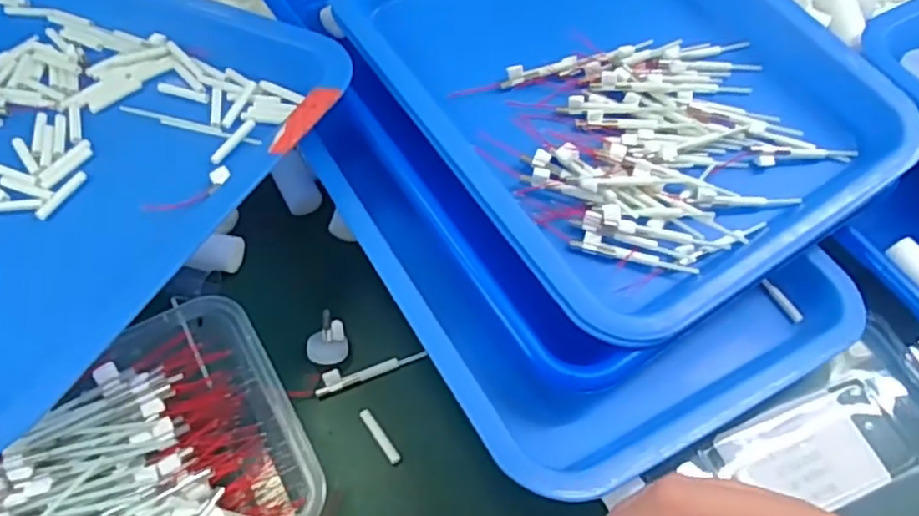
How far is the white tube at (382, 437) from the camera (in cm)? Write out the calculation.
Edges: (362, 409), (398, 464)
Physical size ≈ 3.2 cm
Size in pixels = √((398 - 362)² + (464 - 409)²) = 66 px
Focal length ≈ 660 px
Distance = focal length · physical size / size in pixels = 660 · 3.2 / 66 = 32.0 cm
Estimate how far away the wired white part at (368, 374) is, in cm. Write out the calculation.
Edges: (295, 398), (423, 351)
Physical size ≈ 7.1 cm
Size in pixels = √((423 - 295)² + (398 - 351)²) = 136 px
Distance = focal length · physical size / size in pixels = 660 · 7.1 / 136 = 34.5 cm
